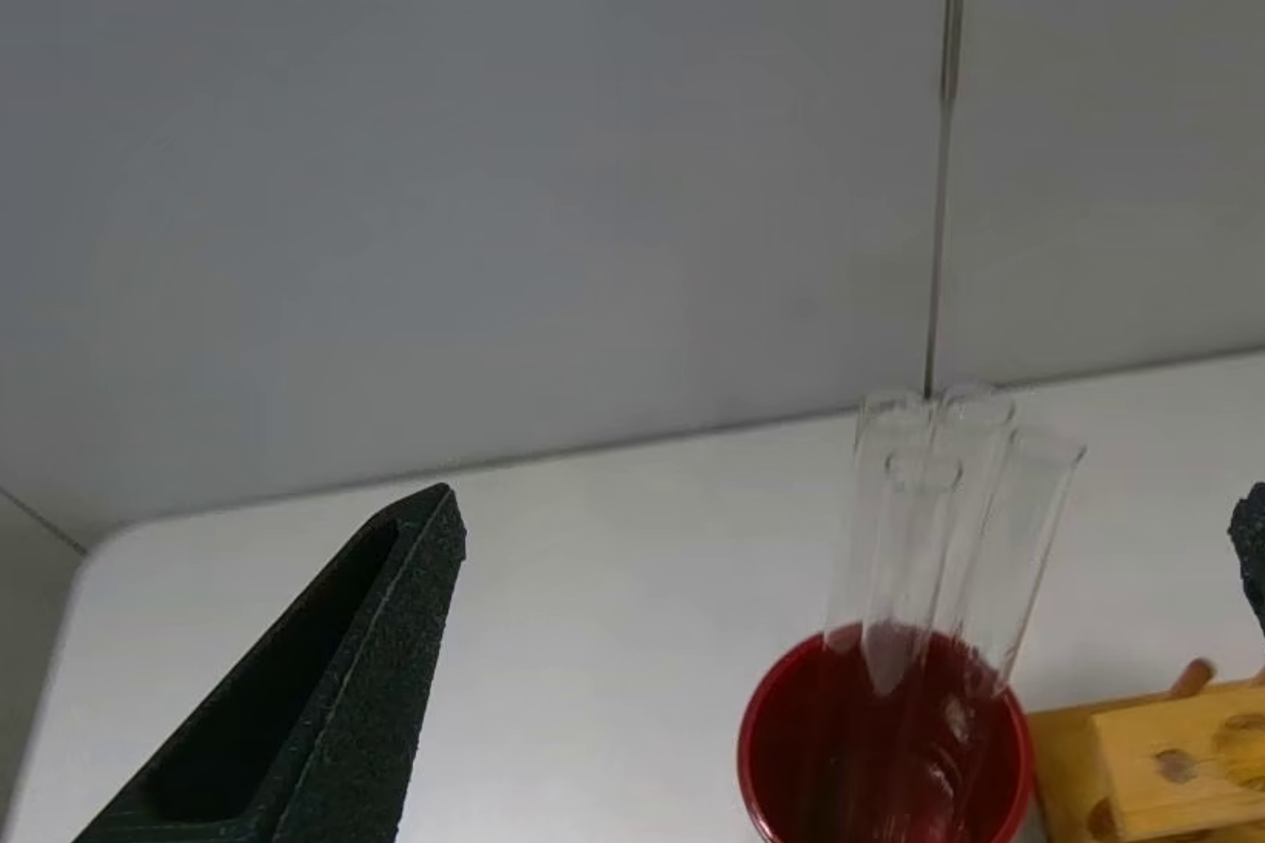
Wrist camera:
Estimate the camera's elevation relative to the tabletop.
~36.3 cm

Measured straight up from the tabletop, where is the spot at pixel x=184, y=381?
~8.1 cm

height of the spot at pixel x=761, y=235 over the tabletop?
~10.8 cm

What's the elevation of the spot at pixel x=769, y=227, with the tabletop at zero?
~11.1 cm

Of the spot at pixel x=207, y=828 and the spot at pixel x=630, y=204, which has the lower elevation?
The spot at pixel x=630, y=204

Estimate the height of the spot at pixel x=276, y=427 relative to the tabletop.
~4.6 cm

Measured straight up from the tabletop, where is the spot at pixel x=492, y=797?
~0.0 cm

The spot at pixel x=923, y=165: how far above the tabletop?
~12.7 cm

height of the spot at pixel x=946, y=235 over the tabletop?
~9.5 cm

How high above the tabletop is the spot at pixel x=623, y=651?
~0.0 cm

